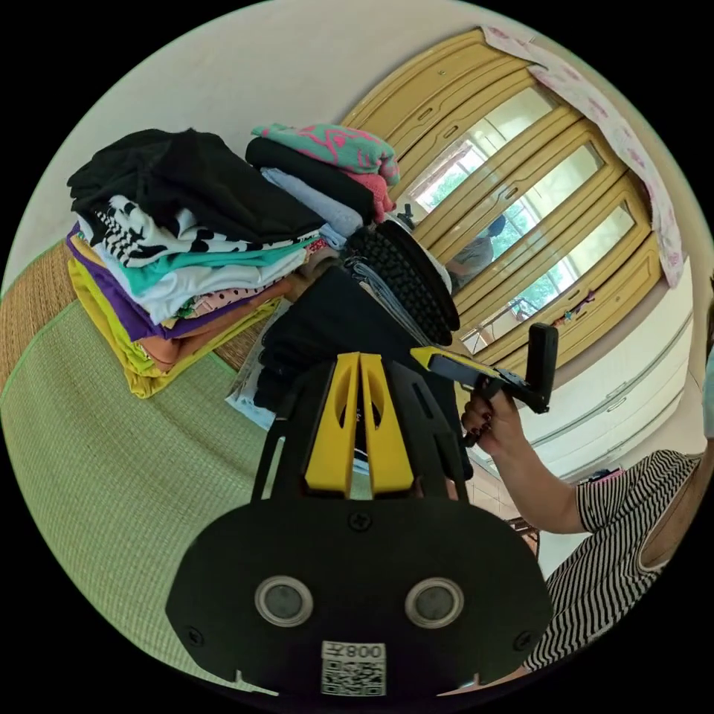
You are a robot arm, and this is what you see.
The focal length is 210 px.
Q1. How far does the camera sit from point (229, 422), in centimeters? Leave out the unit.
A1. 26

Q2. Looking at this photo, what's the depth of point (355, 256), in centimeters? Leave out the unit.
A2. 56

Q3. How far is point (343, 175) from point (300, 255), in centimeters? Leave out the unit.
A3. 33

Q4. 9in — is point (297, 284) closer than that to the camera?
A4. No

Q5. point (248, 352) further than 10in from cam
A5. Yes

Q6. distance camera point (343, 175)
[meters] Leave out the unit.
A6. 0.42

